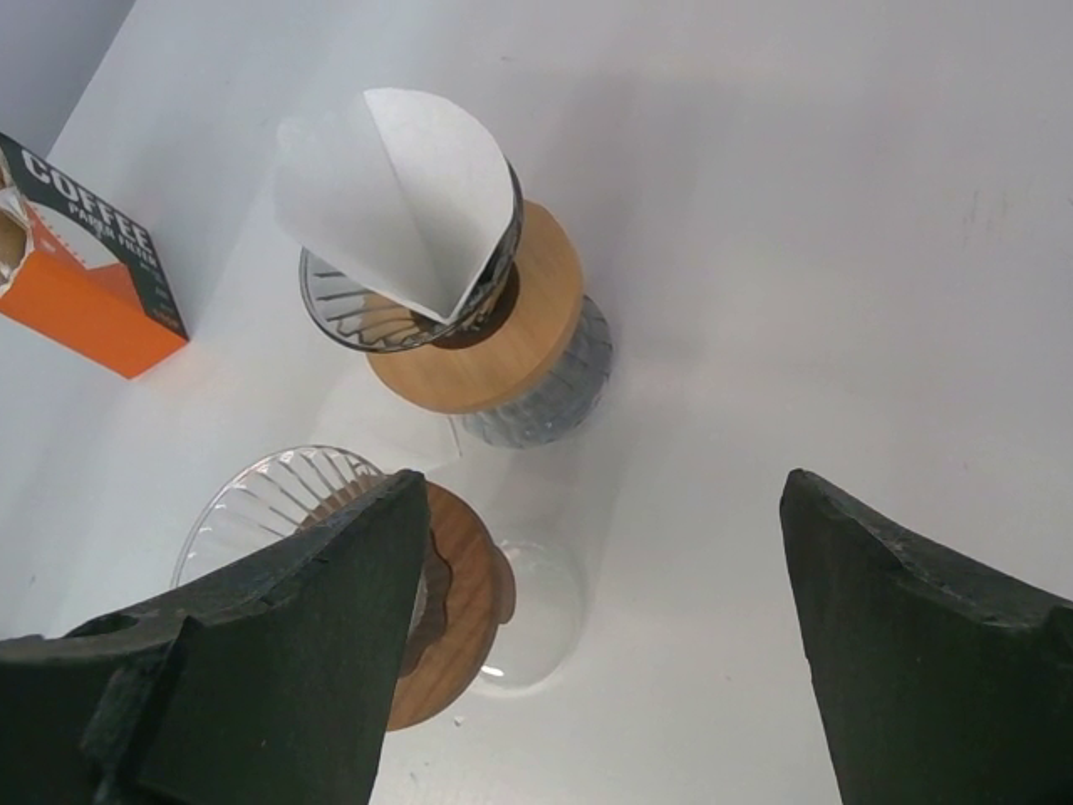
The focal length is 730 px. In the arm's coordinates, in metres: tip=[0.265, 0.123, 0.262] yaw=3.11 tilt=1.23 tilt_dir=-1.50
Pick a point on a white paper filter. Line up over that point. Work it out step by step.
White paper filter: pixel (391, 185)
Spot straight below the gripper: (740, 583)
Offset right in the picture ≈ -0.134 m
Offset up in the picture ≈ 0.171 m
Picture right, in the arm's axes = (cos(yaw), sin(yaw)) = (cos(3.11), sin(3.11)) = (-1.000, 0.032)
Picture up, in the arm's axes = (-sin(yaw), cos(yaw)) = (-0.032, -1.000)
Move = offset right × picture right + offset up × picture up = -0.134 × (-1.000, 0.032) + 0.171 × (-0.032, -1.000) = (0.129, -0.175) m
Goal = tip + move = (0.265, 0.123) + (0.129, -0.175) = (0.394, -0.052) m
Distance to move = √(0.129² + (-0.175)²) = 0.217 m
Lined up before the move (within 0.02 m)? 0.217 ≥ 0.02, so no
